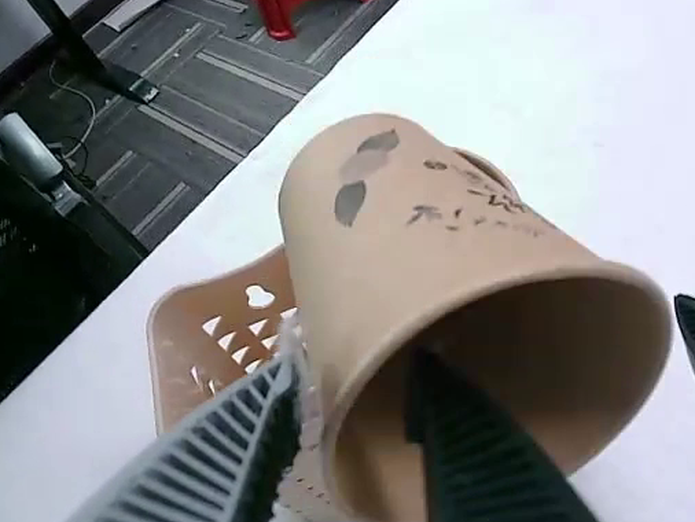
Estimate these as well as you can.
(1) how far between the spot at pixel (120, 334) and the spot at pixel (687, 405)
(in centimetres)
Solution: 31.6 centimetres
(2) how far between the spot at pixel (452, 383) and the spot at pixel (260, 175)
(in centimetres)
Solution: 31.5 centimetres
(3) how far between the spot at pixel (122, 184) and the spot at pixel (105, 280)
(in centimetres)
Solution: 82.2 centimetres
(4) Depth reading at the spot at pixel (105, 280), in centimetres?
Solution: 71.2 centimetres
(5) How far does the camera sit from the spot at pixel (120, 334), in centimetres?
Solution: 38.8 centimetres
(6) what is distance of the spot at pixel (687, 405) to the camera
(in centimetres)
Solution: 30.6 centimetres
